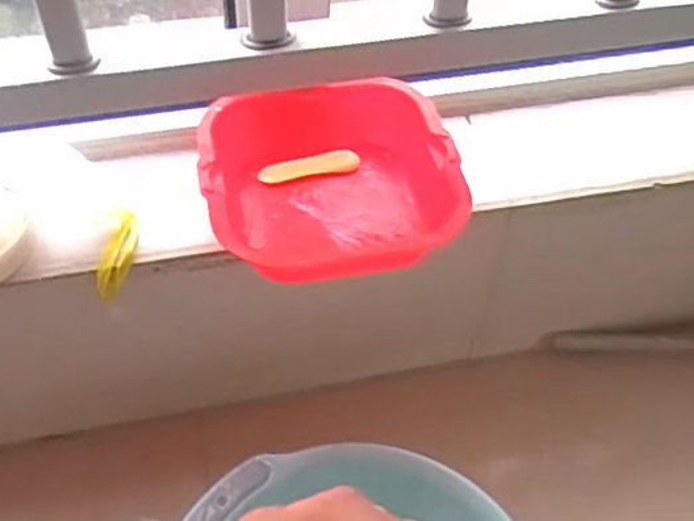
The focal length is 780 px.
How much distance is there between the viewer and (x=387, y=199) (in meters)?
0.620

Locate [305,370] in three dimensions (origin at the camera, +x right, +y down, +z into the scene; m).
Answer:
(-0.039, 0.103, 0.731)

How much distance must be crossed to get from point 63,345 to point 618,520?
541 mm

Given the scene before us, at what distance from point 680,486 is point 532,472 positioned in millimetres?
135

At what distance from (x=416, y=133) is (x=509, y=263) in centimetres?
15.3

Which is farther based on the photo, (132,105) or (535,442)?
(535,442)

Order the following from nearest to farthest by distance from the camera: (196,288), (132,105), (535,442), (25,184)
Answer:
(132,105) → (25,184) → (196,288) → (535,442)

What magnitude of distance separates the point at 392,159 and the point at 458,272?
0.124 metres

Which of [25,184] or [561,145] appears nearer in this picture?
[25,184]

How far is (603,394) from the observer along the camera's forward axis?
785 millimetres

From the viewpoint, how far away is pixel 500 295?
2.399 feet

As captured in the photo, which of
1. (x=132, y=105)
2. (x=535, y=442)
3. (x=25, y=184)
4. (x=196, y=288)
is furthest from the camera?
(x=535, y=442)

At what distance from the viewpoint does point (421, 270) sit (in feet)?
2.286

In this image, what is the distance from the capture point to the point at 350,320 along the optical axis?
0.707 meters

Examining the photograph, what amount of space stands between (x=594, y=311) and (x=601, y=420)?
0.108m

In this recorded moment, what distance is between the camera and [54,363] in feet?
2.326

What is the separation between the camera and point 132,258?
0.572 m

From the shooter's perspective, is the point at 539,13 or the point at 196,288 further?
the point at 196,288

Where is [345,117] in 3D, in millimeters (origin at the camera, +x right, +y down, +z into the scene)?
(-2, -119, 651)

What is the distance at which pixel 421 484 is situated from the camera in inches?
24.02

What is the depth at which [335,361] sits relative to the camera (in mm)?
729

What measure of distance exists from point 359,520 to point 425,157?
39.7 cm

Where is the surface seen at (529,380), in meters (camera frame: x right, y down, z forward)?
(0.188, 0.124, 0.809)
